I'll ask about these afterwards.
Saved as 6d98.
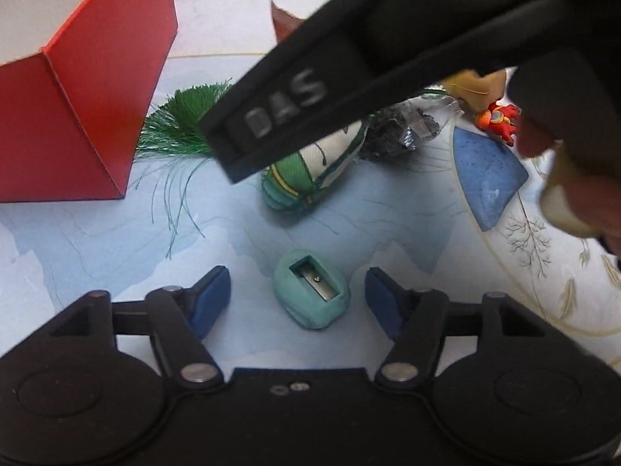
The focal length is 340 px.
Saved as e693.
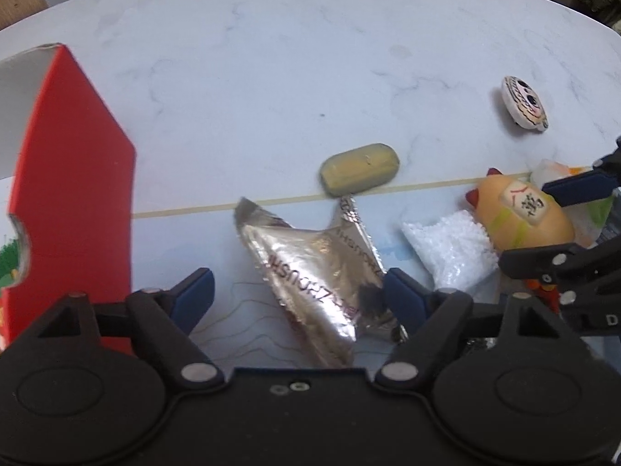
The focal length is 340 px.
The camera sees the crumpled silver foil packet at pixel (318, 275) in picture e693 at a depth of 14.3 centimetres.
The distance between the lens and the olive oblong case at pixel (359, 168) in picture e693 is 21.1 centimetres.
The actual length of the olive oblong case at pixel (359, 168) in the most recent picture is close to 5.4 centimetres.
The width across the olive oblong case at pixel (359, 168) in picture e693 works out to 2.8 centimetres.
